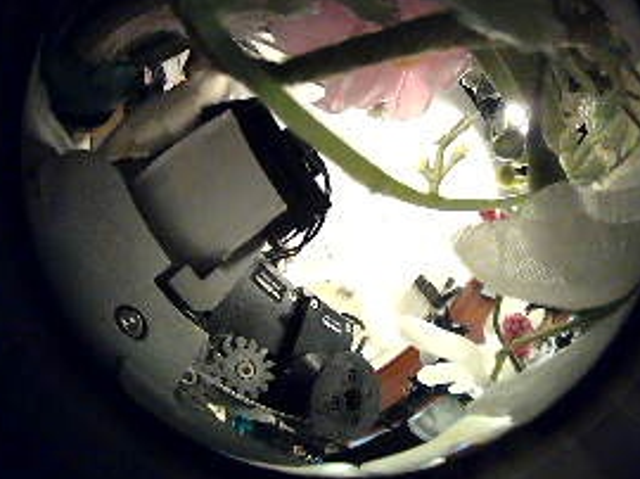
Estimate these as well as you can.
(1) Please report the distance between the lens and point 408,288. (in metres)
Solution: 1.469 m
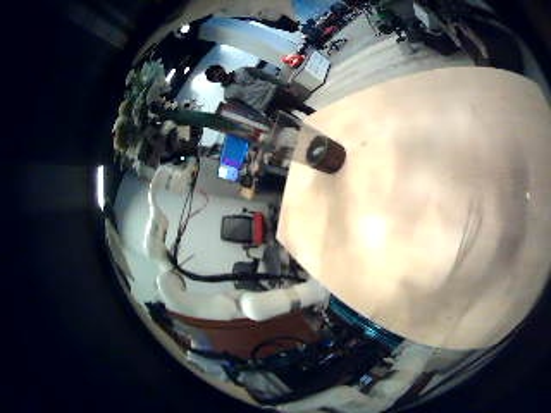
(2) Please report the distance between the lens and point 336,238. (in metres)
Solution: 0.389 m
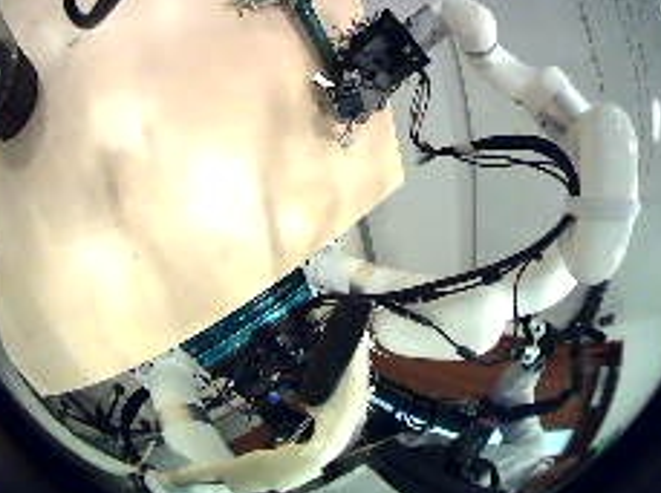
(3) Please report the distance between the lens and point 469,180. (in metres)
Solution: 0.945 m
